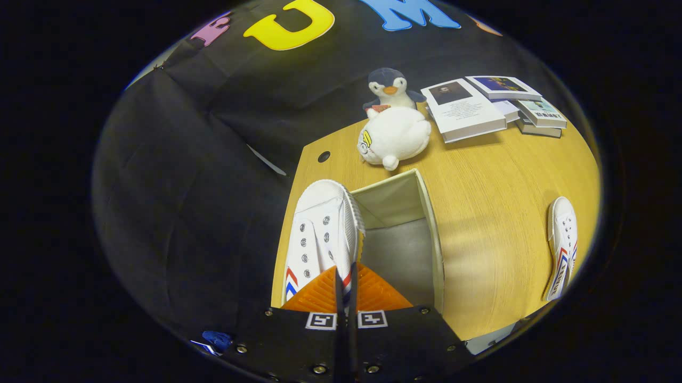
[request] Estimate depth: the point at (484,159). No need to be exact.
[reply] Roughly 30 centimetres.
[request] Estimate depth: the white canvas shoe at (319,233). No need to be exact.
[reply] Roughly 15 centimetres.
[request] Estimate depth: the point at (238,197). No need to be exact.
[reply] Roughly 75 centimetres.
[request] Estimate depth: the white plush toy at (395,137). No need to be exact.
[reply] Roughly 36 centimetres.
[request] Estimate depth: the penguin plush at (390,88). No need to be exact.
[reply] Roughly 35 centimetres.
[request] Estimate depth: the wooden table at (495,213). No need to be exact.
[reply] Roughly 24 centimetres.
